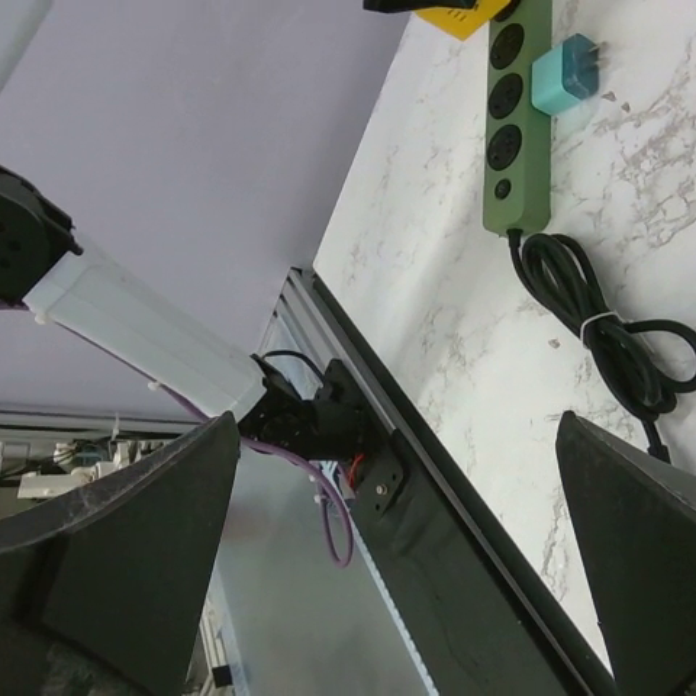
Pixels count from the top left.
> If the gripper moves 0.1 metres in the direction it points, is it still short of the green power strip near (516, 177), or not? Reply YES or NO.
YES
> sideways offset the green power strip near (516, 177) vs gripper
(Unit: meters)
Something like 0.09 metres to the right.
